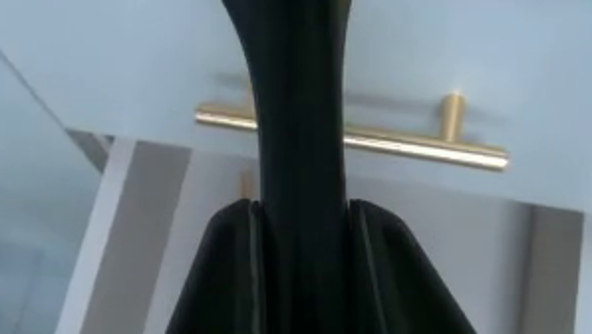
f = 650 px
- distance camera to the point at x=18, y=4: 12.0 inches
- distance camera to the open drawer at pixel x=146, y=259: 21.6 inches
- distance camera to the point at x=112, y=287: 19.4 inches
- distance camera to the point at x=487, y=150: 13.0 inches
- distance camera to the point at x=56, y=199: 22.6 inches
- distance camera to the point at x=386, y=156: 14.9 inches
